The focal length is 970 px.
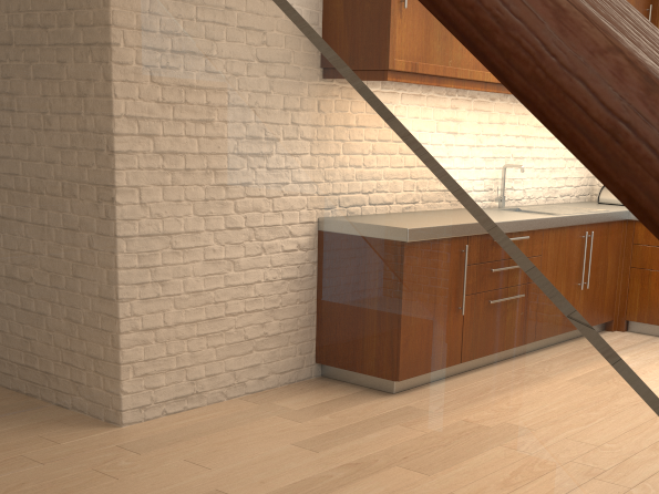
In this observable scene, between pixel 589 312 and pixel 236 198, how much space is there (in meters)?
6.55

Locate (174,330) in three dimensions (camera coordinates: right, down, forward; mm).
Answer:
(-91, 50, 580)

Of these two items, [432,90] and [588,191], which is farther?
[588,191]

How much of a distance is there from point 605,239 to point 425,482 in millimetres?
6653

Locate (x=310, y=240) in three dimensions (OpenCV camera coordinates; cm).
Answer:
(-1, 0, 50)

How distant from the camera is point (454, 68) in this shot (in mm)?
5447

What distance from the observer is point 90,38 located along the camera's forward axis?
0.61 m

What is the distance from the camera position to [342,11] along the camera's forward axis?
17.0 ft

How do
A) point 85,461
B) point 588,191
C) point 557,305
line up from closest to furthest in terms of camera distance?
point 557,305 < point 85,461 < point 588,191

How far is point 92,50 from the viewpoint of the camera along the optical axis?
1.99ft

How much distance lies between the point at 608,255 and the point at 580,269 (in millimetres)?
429

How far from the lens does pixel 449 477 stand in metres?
0.45

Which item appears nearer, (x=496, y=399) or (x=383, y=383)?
(x=496, y=399)

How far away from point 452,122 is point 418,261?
5.93 meters

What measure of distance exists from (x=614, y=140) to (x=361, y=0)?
16.1 ft

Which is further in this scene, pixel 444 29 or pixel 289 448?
pixel 444 29

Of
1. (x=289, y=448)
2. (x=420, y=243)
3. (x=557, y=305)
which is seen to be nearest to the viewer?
(x=557, y=305)

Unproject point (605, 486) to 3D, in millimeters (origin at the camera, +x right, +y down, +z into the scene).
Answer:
(118, 102, 398)

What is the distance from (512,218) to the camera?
5.92 metres

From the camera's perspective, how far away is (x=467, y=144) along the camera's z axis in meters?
6.45

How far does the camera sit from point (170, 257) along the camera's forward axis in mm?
577

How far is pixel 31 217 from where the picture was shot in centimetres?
67

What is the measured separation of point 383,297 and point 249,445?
14 cm
